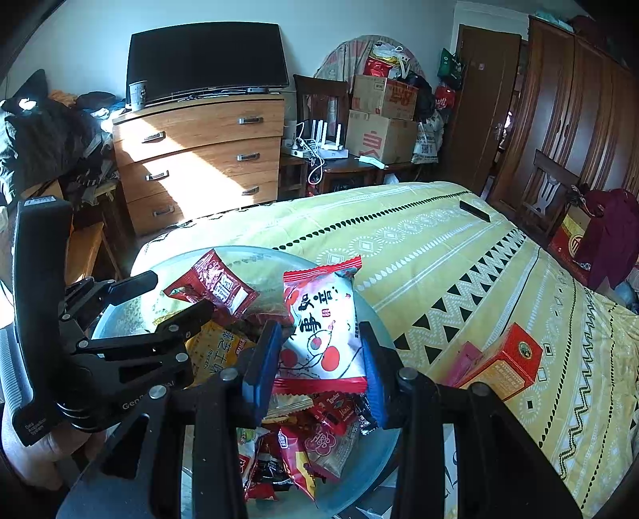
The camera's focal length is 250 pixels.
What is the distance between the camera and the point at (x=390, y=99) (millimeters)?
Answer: roughly 1246 mm
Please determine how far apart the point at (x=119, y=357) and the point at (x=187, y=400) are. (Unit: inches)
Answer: roughly 3 in
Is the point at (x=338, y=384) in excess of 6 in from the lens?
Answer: no
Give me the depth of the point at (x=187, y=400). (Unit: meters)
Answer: roughly 0.06 m
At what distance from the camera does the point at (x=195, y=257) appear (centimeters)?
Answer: roughly 31 cm
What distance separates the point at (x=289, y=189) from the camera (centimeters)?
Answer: roughly 141 cm
